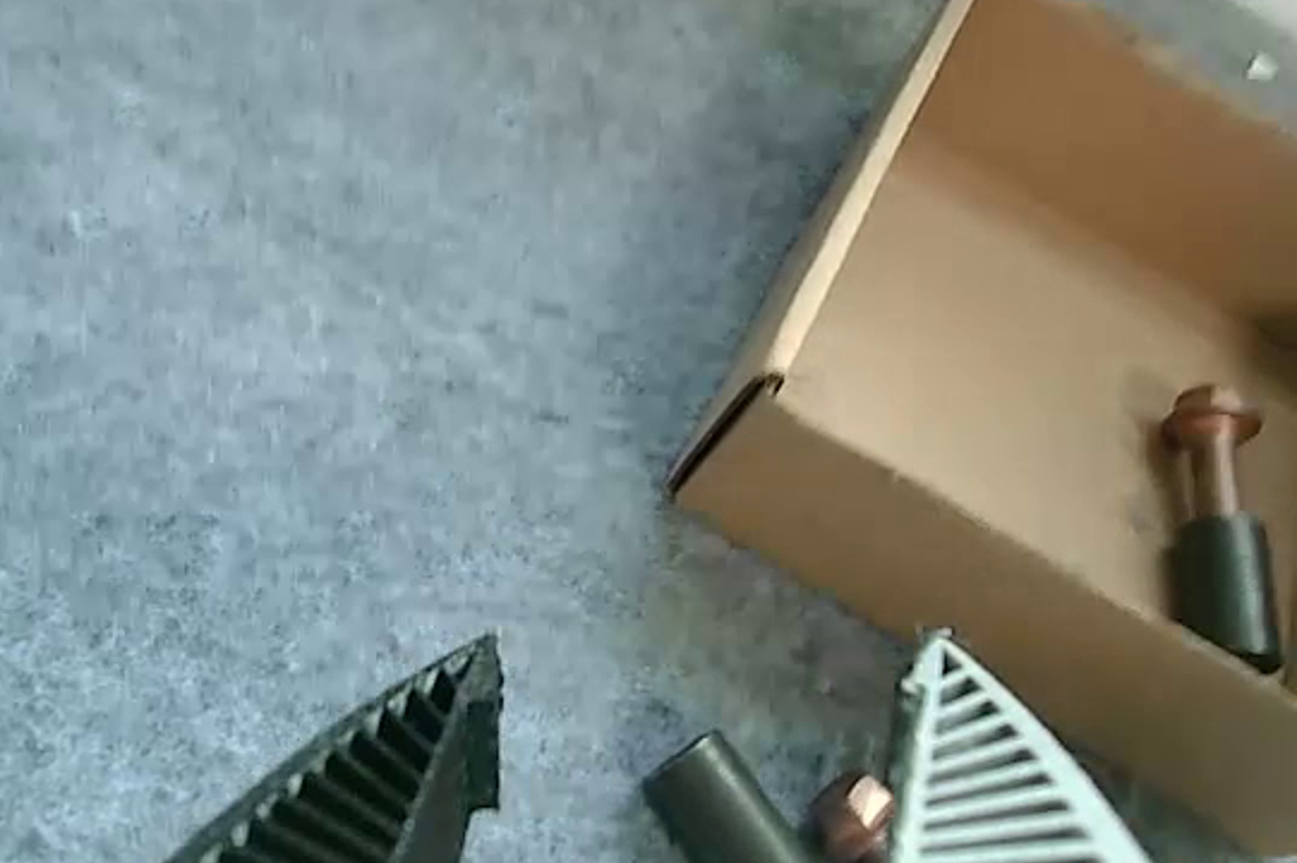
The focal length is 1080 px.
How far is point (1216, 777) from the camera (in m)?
0.212
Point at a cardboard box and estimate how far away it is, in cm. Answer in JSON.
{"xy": [1048, 248], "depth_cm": 29.1}
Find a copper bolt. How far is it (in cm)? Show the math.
Position in the image: (1209, 420)
Opposite edges: (1190, 506), (1221, 387)
Apparent size = sqrt((1221 - 1190)^2 + (506 - 387)^2) = 123 px
Real size ≈ 2.9 cm
Depth = focal length * real size / apparent size = 1080 * 2.9 / 123 = 25.5 cm
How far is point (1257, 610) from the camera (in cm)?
23.3
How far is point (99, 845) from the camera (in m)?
0.177
